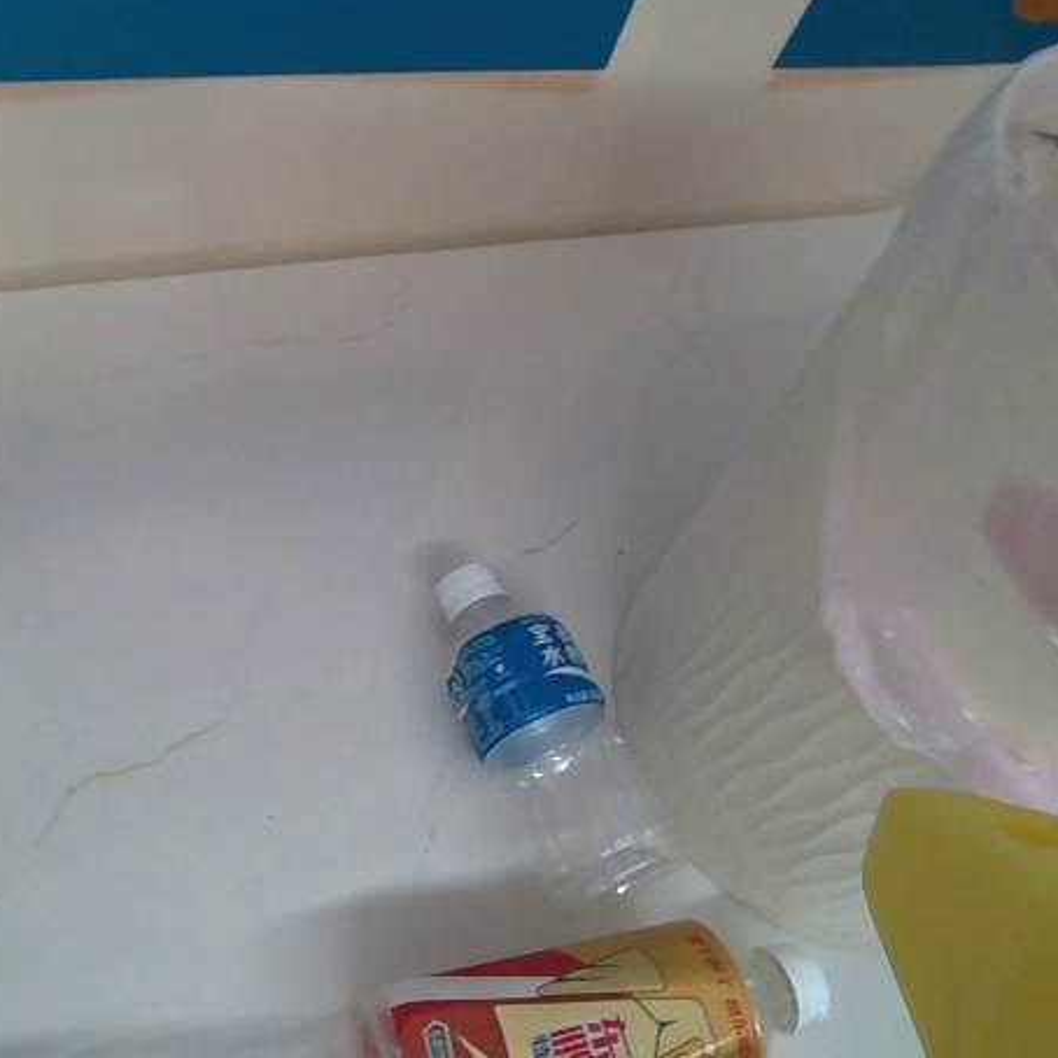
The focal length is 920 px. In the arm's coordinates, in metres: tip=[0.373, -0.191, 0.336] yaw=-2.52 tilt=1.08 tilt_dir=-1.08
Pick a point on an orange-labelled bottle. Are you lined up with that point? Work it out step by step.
Orange-labelled bottle: pixel (581, 1019)
Going straight down, the gripper lands at: (234, 1057)
Error right in the picture ≈ 0.118 m
Error up in the picture ≈ 0.008 m
Picture right, in the arm's axes = (cos(yaw), sin(yaw)) = (cos(-2.52), sin(-2.52)) = (-0.813, -0.582)
Picture up, in the arm's axes = (-sin(yaw), cos(yaw)) = (0.582, -0.813)
Move = error right · picture right + error up · picture up = 0.118 · (-0.813, -0.582) + 0.008 · (0.582, -0.813) = (-0.091, -0.075) m
New position = tip + move = (0.373, -0.191) + (-0.091, -0.075) = (0.282, -0.266) m
Length of the move = √((-0.091)² + (-0.075)²) = 0.118 m
Lined up (within 0.02 m)? 0.118 ≥ 0.02, so no
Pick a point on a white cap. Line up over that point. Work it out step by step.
White cap: pixel (467, 590)
Going straight down, the gripper lands at: (234, 1057)
Error right in the picture ≈ 0.091 m
Error up in the picture ≈ 0.191 m
Picture right, in the arm's axes = (cos(yaw), sin(yaw)) = (cos(-2.52), sin(-2.52)) = (-0.813, -0.582)
Picture up, in the arm's axes = (-sin(yaw), cos(yaw)) = (0.582, -0.813)
Move = error right · picture right + error up · picture up = 0.091 · (-0.813, -0.582) + 0.191 · (0.582, -0.813) = (0.037, -0.208) m
New position = tip + move = (0.373, -0.191) + (0.037, -0.208) = (0.410, -0.399) m
Length of the move = √(0.037² + (-0.208)²) = 0.211 m
Lined up to begin with (within 0.02 m)? 0.211 ≥ 0.02, so no
